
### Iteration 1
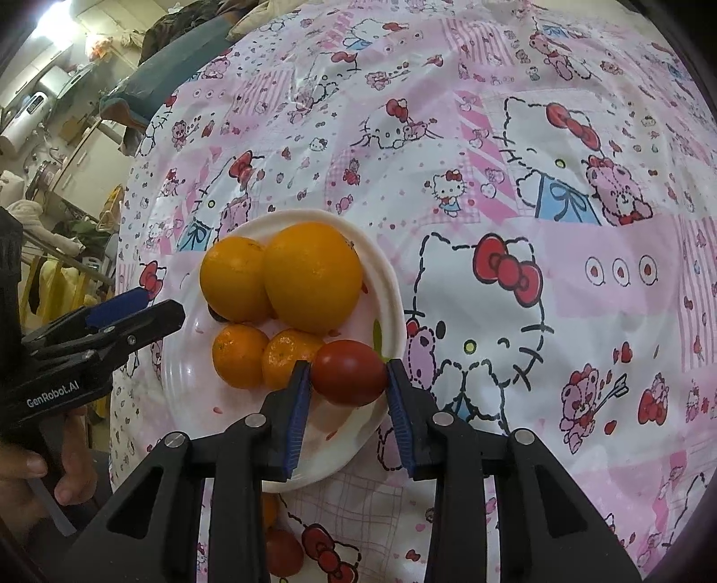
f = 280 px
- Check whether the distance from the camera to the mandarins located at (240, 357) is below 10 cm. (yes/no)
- No

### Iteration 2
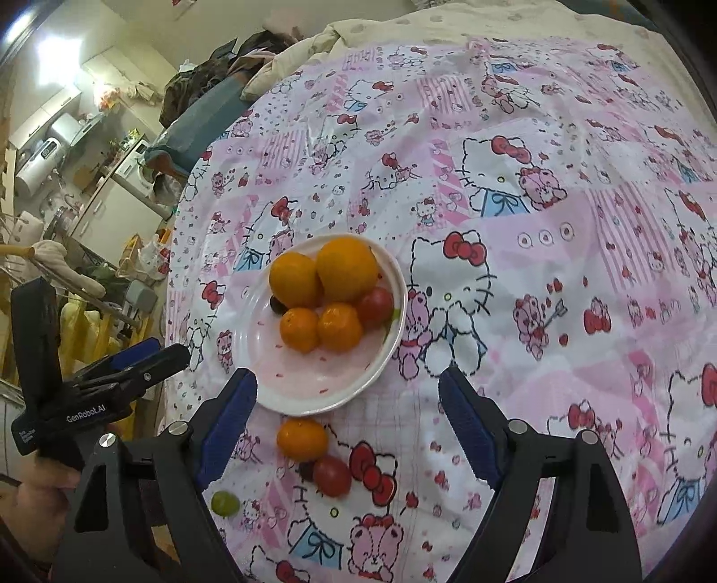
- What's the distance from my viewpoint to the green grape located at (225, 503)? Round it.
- It's about 21 cm away.

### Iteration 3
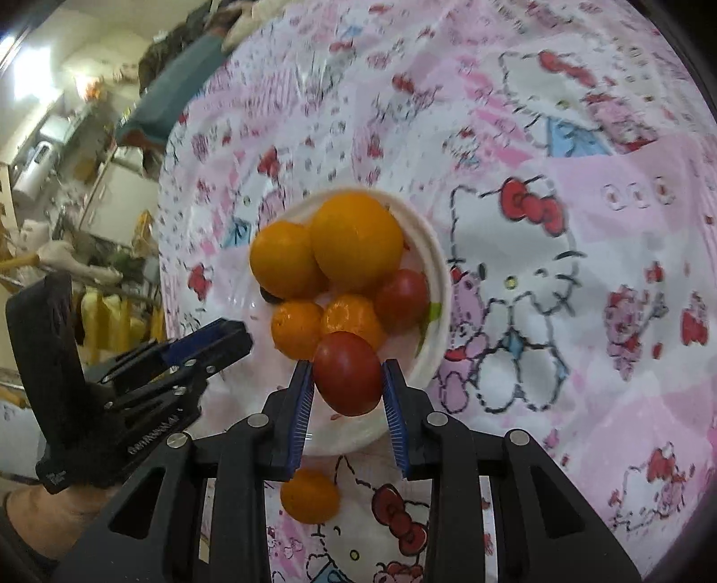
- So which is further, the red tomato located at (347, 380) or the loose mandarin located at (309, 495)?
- The loose mandarin, it's more distant.
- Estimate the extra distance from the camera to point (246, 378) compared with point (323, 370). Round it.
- Point (246, 378) is farther by 11 cm.
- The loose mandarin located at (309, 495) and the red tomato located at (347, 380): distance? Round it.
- Roughly 11 cm in a straight line.
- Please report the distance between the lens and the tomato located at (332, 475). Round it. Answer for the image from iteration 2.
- About 19 cm.
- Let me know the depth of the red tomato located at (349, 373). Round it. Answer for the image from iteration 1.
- Estimated at 10 cm.

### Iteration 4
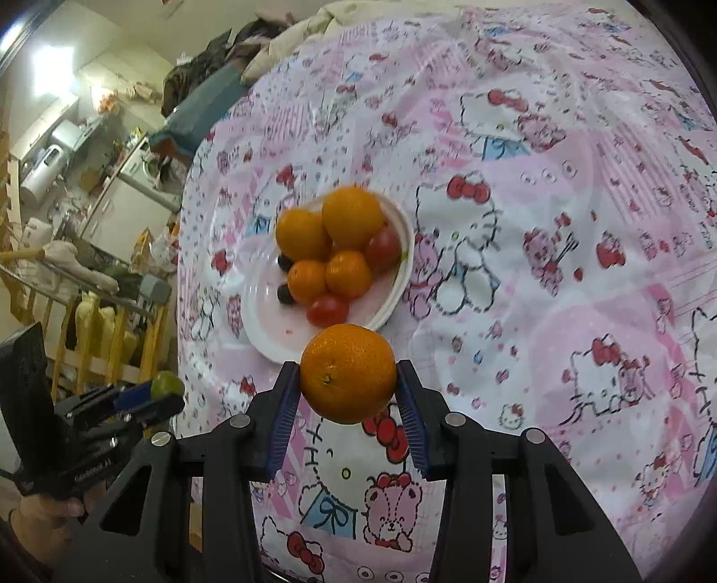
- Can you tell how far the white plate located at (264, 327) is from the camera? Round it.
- Somewhere near 28 cm.
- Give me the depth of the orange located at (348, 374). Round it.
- Close to 11 cm.
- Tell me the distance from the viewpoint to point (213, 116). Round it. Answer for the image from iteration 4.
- Close to 49 cm.
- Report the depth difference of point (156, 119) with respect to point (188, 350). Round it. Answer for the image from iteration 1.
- About 9 cm.
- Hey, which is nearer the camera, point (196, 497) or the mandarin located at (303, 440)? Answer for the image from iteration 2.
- Point (196, 497) sits closer.
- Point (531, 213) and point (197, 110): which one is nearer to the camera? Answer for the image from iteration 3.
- Point (531, 213) is nearer.
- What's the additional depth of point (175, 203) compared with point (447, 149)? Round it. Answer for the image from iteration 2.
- 44 cm behind.
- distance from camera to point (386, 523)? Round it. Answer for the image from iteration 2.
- 16 cm, roughly.
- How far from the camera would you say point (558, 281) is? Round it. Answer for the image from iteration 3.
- 11 cm or so.
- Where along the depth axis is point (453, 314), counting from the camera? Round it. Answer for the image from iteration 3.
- 15 cm from the camera.
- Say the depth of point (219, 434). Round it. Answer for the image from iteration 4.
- About 7 cm from the camera.
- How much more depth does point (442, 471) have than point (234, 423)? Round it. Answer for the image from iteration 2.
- 8 cm behind.
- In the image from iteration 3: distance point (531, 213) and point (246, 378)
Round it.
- They're about 24 cm apart.
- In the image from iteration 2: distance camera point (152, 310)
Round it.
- Estimated at 156 cm.
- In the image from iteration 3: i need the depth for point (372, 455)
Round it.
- It's roughly 16 cm from the lens.
